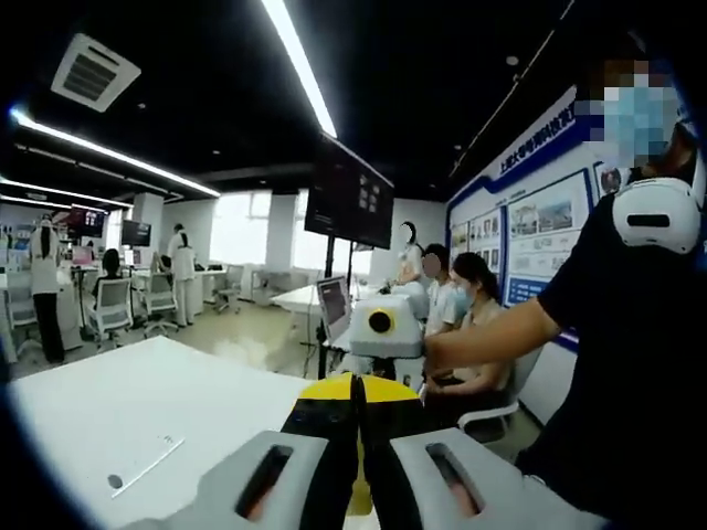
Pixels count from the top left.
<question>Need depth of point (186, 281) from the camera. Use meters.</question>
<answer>About 2.807 m.</answer>
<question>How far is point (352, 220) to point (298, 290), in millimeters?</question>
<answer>Just about 2091 mm.</answer>
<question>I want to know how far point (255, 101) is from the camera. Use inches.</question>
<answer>Its depth is about 80.7 in.</answer>
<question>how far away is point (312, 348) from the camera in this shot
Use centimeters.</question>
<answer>Looks like 283.1 cm.</answer>
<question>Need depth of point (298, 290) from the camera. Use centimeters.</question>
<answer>Estimated at 279.0 cm.</answer>
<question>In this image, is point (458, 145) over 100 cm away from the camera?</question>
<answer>Yes.</answer>
